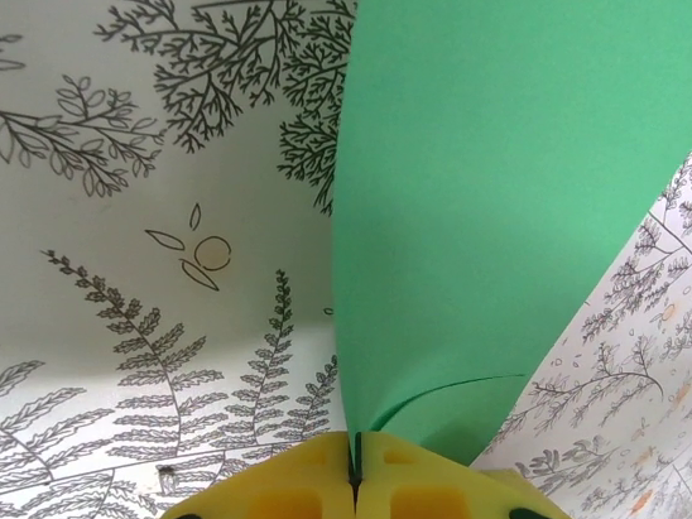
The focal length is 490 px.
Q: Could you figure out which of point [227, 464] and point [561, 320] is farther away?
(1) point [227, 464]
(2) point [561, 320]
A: (2) point [561, 320]
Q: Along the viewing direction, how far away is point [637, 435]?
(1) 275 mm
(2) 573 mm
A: (1) 275 mm
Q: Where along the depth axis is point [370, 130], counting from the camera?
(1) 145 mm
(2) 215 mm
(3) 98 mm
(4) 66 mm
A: (3) 98 mm
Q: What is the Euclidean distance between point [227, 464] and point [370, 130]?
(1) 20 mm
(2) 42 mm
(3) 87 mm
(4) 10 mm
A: (3) 87 mm
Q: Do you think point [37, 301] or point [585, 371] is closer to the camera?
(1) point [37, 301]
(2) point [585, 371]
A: (1) point [37, 301]
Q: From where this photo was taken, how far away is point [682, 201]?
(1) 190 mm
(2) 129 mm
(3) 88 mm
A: (1) 190 mm
